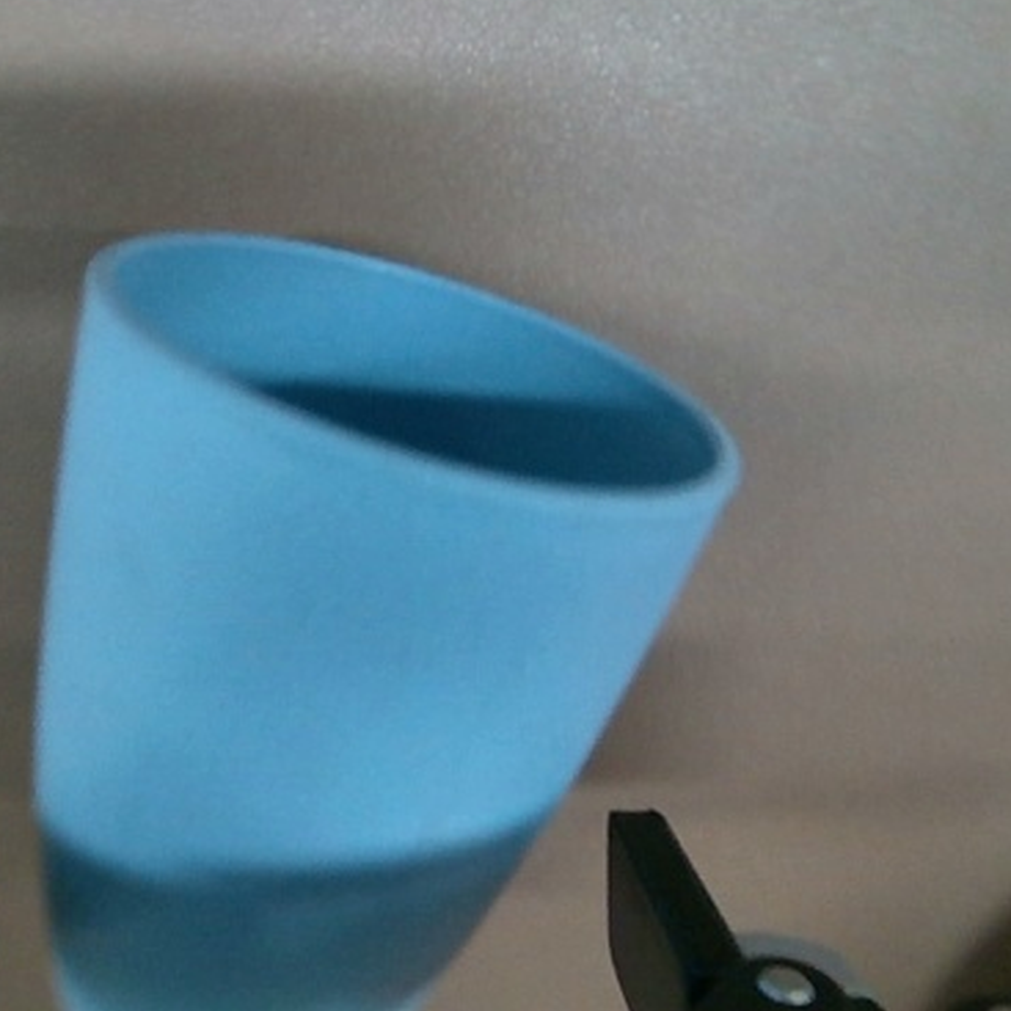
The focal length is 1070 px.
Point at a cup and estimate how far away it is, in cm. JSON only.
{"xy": [362, 662], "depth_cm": 10.2}
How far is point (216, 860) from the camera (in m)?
0.112
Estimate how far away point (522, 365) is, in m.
0.153
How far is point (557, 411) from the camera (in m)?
0.151
